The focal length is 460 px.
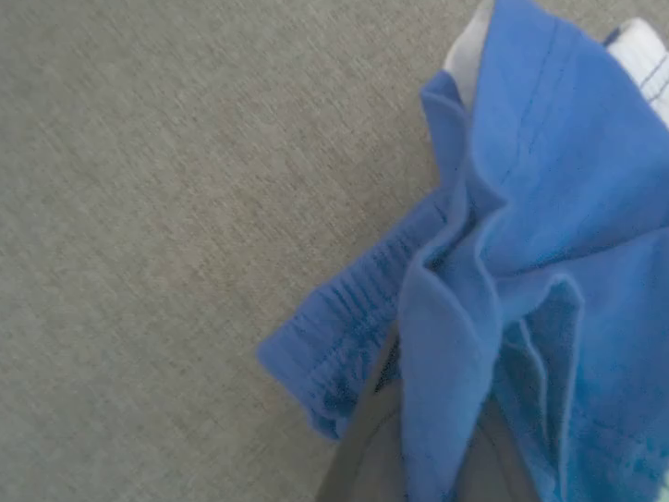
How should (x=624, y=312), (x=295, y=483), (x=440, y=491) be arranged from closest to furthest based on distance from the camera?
(x=440, y=491)
(x=624, y=312)
(x=295, y=483)

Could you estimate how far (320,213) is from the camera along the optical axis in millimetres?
135

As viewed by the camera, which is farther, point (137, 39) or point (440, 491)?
point (137, 39)

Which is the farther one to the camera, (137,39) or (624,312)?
(137,39)

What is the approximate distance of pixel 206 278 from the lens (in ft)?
0.440

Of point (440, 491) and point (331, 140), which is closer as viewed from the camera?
point (440, 491)

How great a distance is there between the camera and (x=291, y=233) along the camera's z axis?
134mm

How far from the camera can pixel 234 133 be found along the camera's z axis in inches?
5.40

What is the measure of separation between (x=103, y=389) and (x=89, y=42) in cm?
9.6

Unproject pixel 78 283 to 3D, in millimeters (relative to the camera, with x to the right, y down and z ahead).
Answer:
(-69, 9, 136)

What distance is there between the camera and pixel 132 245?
136 mm

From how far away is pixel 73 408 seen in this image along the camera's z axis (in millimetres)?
134

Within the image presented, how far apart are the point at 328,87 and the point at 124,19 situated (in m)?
0.059

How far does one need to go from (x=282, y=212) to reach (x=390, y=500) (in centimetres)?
8.9

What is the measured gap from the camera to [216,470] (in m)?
0.130

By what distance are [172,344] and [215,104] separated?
0.225 ft

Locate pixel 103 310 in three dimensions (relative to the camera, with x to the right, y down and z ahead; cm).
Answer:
(-6.2, 1.7, 13.5)

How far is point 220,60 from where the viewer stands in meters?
0.139

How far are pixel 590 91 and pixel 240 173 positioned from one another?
0.093m

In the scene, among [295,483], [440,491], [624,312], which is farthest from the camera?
[295,483]

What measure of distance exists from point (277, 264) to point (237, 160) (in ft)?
0.103

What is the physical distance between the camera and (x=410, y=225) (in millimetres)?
118

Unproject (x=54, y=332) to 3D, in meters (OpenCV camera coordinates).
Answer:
(-0.075, 0.022, 0.135)
